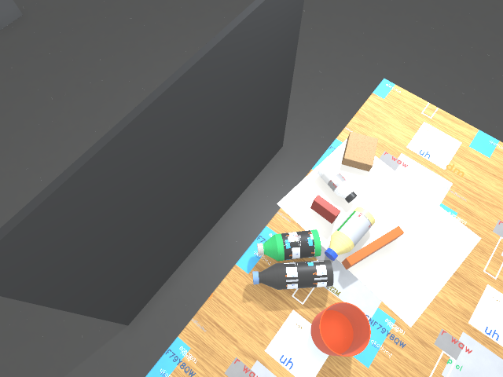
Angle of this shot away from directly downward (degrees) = 25
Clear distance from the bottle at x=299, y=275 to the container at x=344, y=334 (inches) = 1.9
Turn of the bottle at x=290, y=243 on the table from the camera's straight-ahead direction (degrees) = 83
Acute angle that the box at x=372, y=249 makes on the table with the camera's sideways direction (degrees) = 30
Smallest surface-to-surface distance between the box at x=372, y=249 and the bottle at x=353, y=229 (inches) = 0.4
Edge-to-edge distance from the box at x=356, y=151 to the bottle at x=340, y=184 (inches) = 1.4
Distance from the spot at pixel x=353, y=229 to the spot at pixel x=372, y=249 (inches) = 2.5
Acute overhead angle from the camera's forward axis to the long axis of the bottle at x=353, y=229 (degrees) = 44
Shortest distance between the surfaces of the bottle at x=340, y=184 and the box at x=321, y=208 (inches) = 1.9
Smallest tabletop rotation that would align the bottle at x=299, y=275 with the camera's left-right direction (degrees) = 4
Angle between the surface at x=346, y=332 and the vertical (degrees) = 90
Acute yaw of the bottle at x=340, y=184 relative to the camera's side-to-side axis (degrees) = 54
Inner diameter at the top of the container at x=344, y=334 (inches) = 3.8
